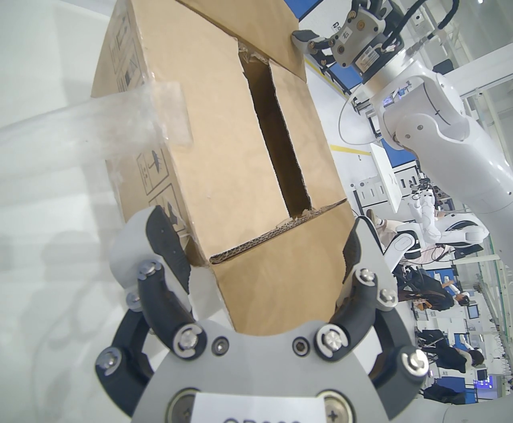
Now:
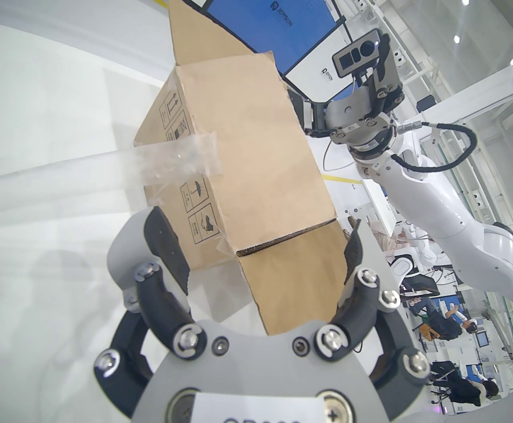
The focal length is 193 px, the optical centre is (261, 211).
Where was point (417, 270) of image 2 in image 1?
[418, 246]
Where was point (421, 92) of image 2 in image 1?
[438, 56]
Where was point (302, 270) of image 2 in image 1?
[310, 277]
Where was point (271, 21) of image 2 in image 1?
out of view
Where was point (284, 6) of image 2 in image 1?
out of view
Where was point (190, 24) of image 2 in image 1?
out of view
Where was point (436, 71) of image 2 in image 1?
[456, 33]
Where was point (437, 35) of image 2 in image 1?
out of view
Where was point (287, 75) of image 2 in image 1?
hidden
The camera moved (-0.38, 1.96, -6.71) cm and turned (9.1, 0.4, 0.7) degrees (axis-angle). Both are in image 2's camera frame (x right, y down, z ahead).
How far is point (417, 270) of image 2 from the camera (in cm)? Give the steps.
Same point in image 1: (418, 246)
Lens distortion: too large to triangulate
Depth by eye ≈ 167.4 cm
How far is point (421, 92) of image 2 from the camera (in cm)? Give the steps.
Same point in image 1: (438, 56)
Lens distortion: too large to triangulate
Depth by eye ≈ 497.4 cm
